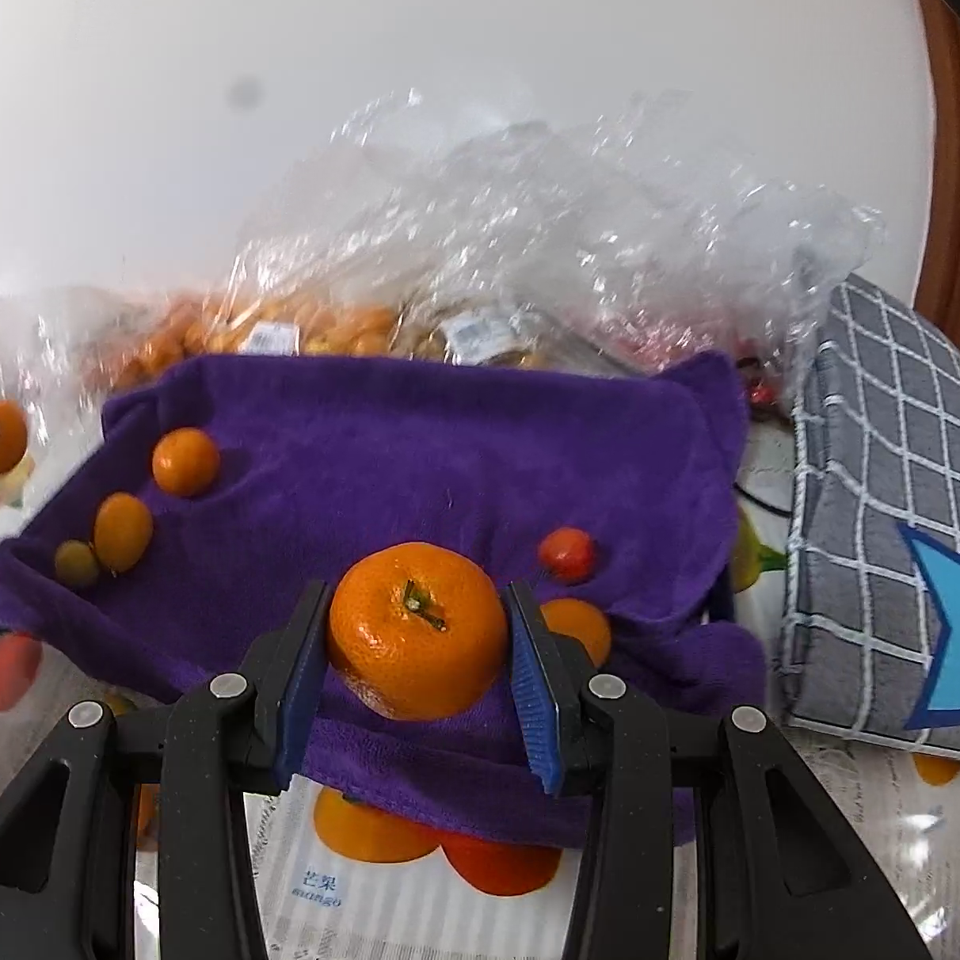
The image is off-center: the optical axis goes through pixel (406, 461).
<question>What would the coordinates of the stemmed mandarin be in the camera's reference frame (x forward, y right, z down), in millimetres?</question>
<answer>(95, 0, 33)</answer>
<question>What is the position of the oval kumquat in millimetres, measured from the camera along the axes x forward, y right, z down?</question>
<answer>(211, -148, 30)</answer>
